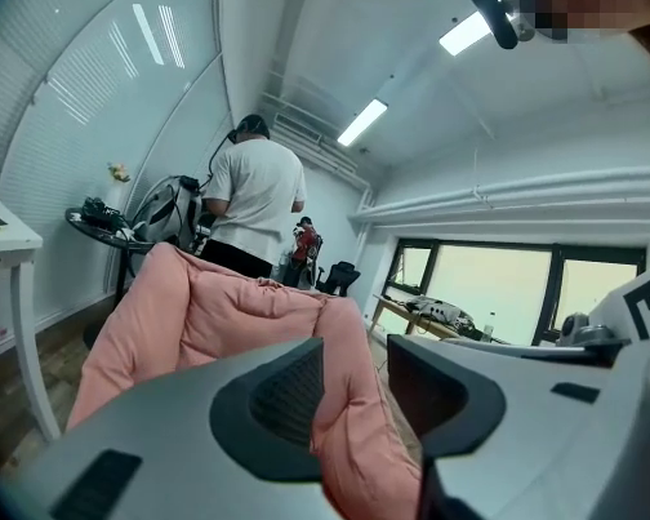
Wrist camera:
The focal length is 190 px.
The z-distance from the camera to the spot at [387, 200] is 344 cm.
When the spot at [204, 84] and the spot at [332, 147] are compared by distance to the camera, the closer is the spot at [204, 84].
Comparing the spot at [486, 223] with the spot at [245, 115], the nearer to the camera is the spot at [486, 223].
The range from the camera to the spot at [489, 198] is 138 cm.
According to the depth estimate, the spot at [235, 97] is 199 cm from the camera.
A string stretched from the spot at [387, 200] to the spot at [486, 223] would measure 197 cm.
